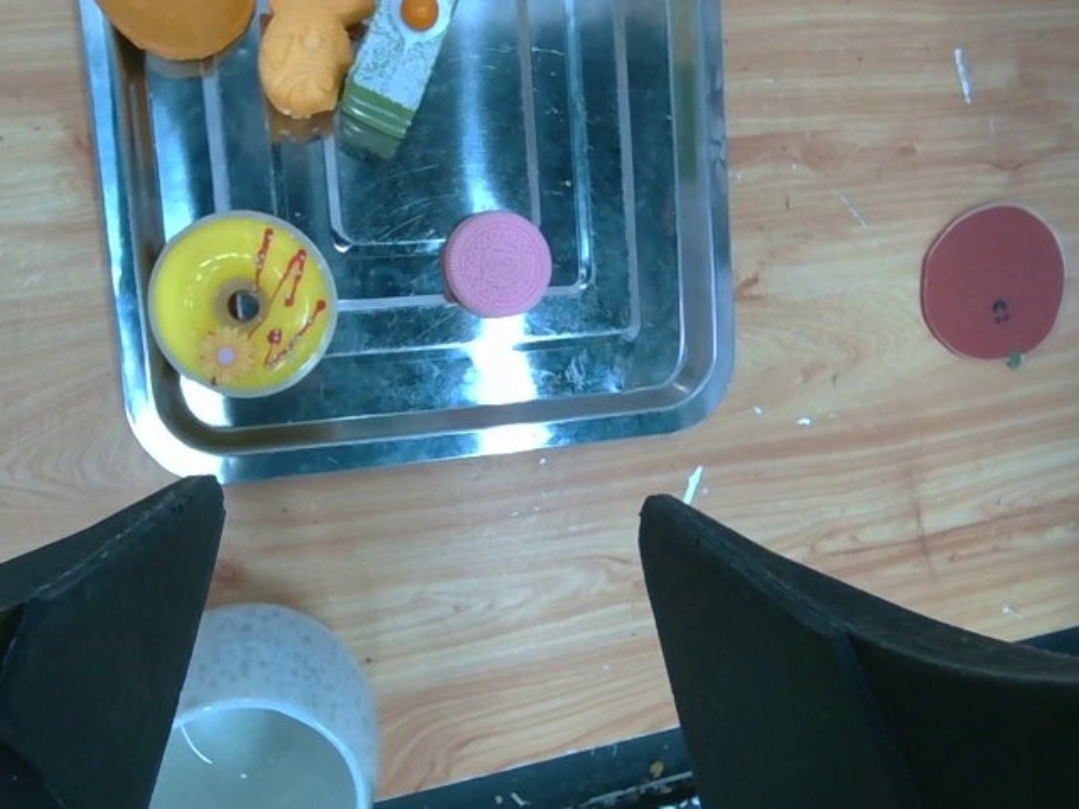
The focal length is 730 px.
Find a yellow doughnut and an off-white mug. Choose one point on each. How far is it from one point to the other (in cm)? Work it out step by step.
Yellow doughnut: pixel (243, 285), depth ≈ 26.5 cm
Off-white mug: pixel (273, 745), depth ≈ 29.4 cm
Offset across the image ≈ 18.2 cm
Depth offset = 29.4 - 26.5 = 2.9 cm
Straight-line distance = √(offset across the image² + depth offset²) = √(18.2² + 2.9²) = 18.4 cm
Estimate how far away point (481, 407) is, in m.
0.32
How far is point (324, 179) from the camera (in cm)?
29.5
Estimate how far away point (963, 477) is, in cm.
37.0
